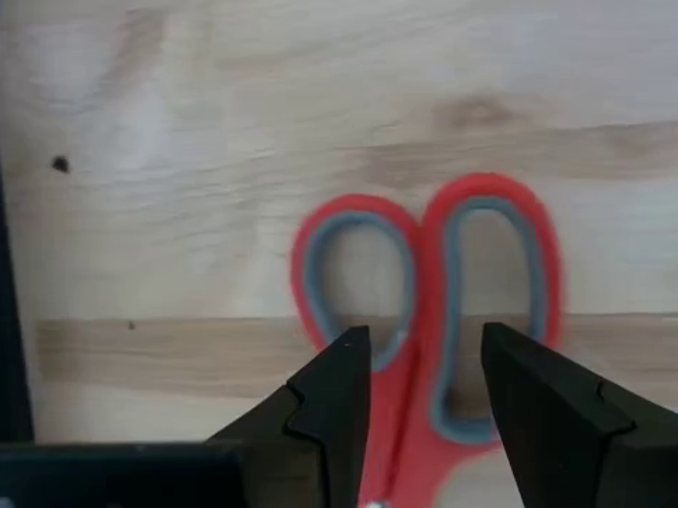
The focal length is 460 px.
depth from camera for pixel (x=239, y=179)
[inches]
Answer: About 5.3 inches
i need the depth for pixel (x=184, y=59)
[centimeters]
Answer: About 13.5 centimeters
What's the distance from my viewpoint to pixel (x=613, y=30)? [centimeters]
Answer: About 10.2 centimeters
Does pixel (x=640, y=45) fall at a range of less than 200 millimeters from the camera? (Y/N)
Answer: Y
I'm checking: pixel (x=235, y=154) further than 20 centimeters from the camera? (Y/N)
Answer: N
